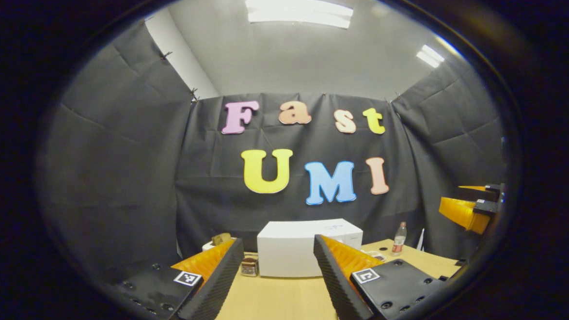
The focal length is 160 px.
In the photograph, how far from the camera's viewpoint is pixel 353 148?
1153mm

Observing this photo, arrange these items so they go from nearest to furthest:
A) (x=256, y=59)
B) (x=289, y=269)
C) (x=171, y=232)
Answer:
(x=289, y=269), (x=171, y=232), (x=256, y=59)

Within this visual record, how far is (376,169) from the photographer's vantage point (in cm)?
109.3

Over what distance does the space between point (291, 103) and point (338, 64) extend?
1.62m

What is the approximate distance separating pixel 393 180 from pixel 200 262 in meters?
1.37

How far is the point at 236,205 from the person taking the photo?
3.092 ft

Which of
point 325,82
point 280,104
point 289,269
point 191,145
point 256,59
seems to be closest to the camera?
point 289,269

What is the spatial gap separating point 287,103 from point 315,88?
1.69 meters

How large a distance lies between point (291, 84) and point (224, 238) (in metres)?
2.85

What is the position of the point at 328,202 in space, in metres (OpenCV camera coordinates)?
(0.310, 0.329, 1.005)

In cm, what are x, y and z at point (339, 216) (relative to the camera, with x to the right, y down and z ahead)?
(39.5, 44.3, 97.3)

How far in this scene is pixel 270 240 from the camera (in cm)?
53.4

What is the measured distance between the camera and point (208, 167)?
100.4 centimetres

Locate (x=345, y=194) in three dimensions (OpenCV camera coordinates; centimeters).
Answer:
(43.7, 27.0, 102.1)

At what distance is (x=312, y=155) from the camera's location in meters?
1.11

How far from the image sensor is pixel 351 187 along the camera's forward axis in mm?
1037

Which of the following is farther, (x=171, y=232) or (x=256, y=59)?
(x=256, y=59)

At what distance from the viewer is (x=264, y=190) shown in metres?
0.99

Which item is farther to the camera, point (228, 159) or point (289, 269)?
point (228, 159)

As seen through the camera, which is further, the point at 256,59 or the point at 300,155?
the point at 256,59

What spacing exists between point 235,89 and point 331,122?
2.19 metres

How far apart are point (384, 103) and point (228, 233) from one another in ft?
6.50

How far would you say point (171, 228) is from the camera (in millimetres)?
742
